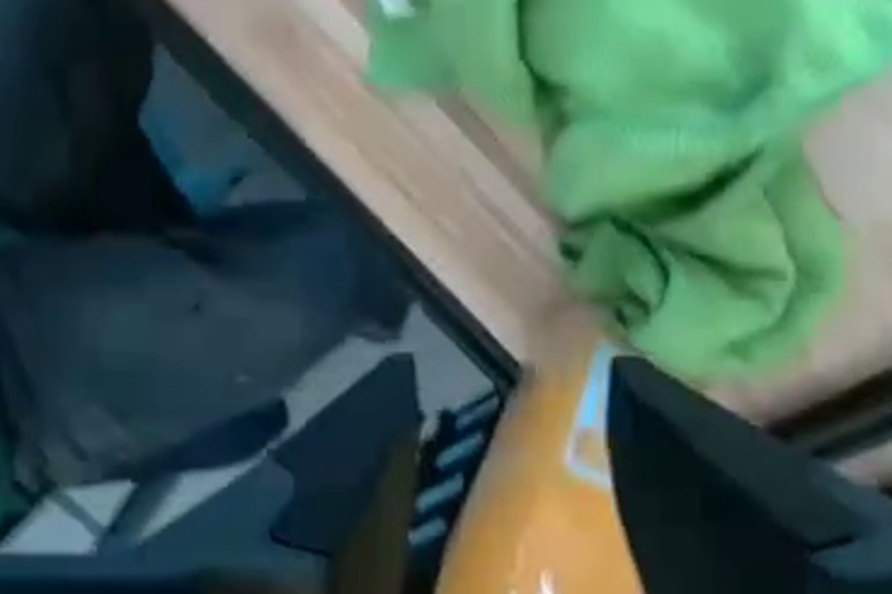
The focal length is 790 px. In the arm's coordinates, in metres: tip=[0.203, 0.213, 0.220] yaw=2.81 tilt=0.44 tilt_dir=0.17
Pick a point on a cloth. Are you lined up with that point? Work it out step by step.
Cloth: pixel (679, 95)
Where the gripper would land: (710, 35)
Error right in the image ~ -0.006 m
Error up in the image ~ -0.021 m
Image right, in the arm's axes = (cos(yaw), sin(yaw)) = (cos(2.81), sin(2.81)) = (-0.946, 0.326)
Image up, in the arm's axes = (-sin(yaw), cos(yaw)) = (-0.326, -0.946)
Move = error right * image right + error up * image up = -0.006 * (-0.946, 0.326) + (-0.021) * (-0.326, -0.946) = (0.013, 0.018) m
Goal = tip + move = (0.203, 0.213) + (0.013, 0.018) = (0.216, 0.231) m
Distance to move = sqrt(0.013**2 + 0.018**2) = 0.022 m
Lined up (within 0.02 m)? 0.022 >= 0.02, so no
